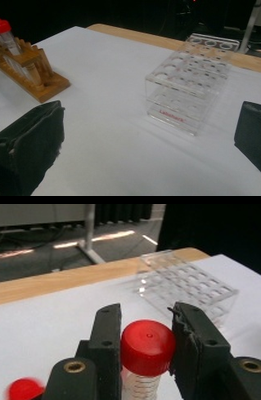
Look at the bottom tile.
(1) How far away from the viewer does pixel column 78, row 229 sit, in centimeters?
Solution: about 233.9 cm
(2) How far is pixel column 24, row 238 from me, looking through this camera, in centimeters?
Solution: about 203.9 cm
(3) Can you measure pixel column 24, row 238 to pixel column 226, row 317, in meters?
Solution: about 1.949 m
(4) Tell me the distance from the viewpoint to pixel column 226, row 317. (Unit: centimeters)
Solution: about 44.0 cm
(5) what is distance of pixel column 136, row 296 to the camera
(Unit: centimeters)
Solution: about 48.8 cm
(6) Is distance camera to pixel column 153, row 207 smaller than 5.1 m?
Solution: yes
